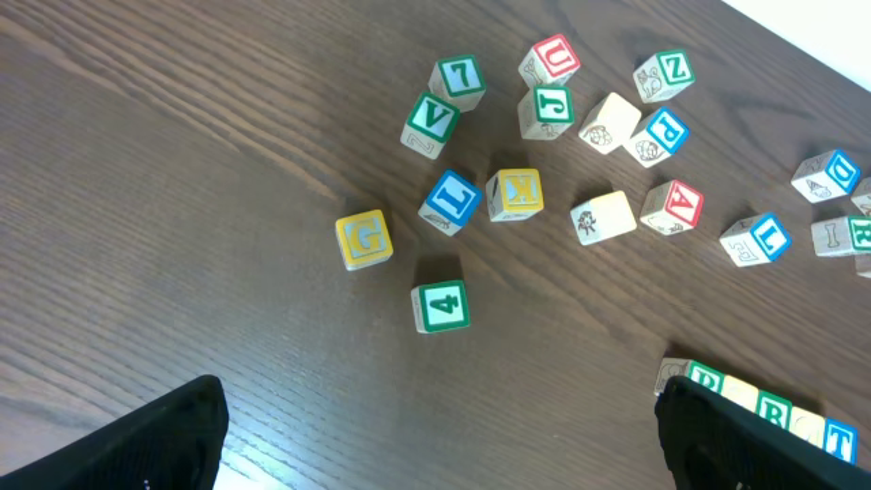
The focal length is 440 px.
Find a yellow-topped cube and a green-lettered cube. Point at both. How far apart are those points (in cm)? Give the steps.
Yellow-topped cube: pixel (361, 229), depth ≈ 27.8 cm
Green-lettered cube: pixel (440, 305), depth ≈ 28.0 cm
Difference in the image plane ≈ 6.9 cm
Depth difference = 28.0 - 27.8 = 0.2 cm
Straight-line distance = √(difference in the image plane² + depth difference²) = √(6.9² + 0.2²) = 6.9 cm
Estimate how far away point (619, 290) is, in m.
0.342
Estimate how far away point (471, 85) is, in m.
0.311
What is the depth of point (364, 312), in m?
0.299
